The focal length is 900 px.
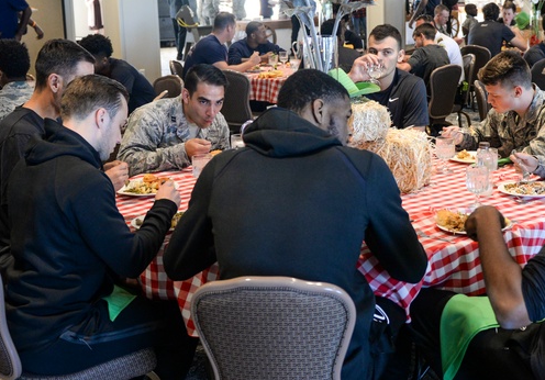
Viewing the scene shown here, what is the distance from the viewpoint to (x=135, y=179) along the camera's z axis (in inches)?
142

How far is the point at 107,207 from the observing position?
2596mm

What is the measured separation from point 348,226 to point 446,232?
66 cm

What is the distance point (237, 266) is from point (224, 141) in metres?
2.07

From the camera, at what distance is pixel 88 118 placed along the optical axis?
2.83 m

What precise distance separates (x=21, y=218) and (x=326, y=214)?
944 mm

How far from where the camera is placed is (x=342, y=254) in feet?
7.40

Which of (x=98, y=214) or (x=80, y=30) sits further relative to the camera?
(x=80, y=30)

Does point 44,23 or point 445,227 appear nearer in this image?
point 445,227

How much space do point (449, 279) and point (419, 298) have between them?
0.13 m

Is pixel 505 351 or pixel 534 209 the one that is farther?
pixel 534 209

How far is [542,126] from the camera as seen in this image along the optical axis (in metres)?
4.01

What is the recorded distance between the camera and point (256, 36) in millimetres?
9221

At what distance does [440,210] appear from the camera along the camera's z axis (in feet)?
10.00

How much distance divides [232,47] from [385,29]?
3.18 m

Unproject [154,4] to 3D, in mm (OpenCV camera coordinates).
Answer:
(-1524, -2416, 12026)

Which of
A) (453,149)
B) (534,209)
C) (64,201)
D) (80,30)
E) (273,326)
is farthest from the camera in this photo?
(80,30)

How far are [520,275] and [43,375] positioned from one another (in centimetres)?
145

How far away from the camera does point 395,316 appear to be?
2.76m

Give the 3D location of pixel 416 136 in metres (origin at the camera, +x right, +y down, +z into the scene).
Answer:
(0.54, -0.20, 3.30)

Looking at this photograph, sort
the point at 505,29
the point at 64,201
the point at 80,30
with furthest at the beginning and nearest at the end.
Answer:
the point at 80,30
the point at 505,29
the point at 64,201

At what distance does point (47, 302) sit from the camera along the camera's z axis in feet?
8.66

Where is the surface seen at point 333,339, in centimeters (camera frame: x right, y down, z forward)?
(14, 35, 211)
